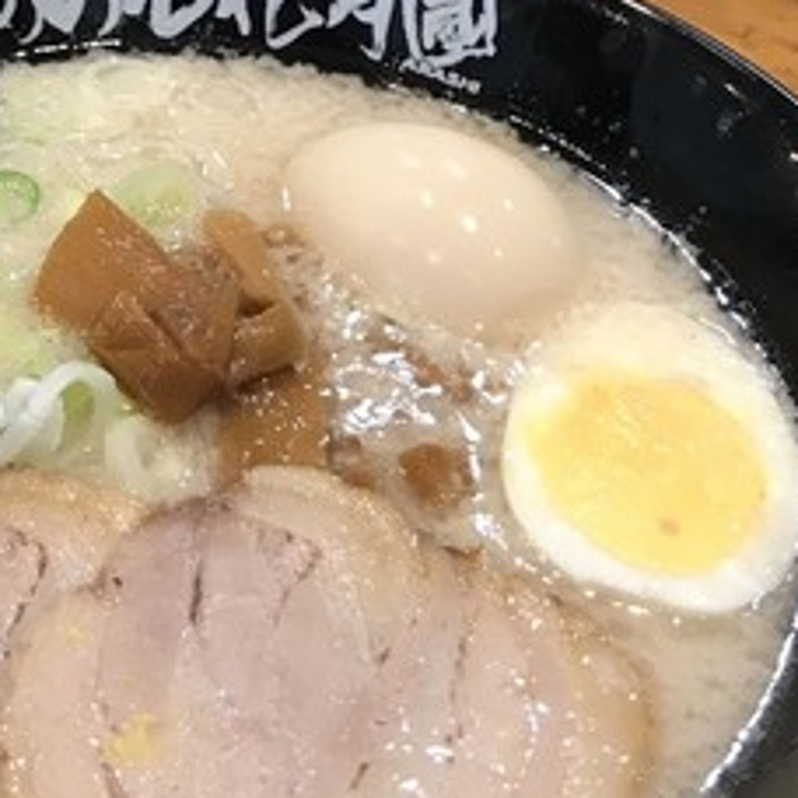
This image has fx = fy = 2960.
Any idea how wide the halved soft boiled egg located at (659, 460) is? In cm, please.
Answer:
Probably around 4.4 cm.
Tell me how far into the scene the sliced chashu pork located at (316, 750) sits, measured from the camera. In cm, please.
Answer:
Its depth is about 40.7 cm.
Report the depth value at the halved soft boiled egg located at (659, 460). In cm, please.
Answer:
45.0 cm.
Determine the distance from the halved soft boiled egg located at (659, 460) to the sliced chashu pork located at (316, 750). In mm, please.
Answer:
Best guess: 77 mm.
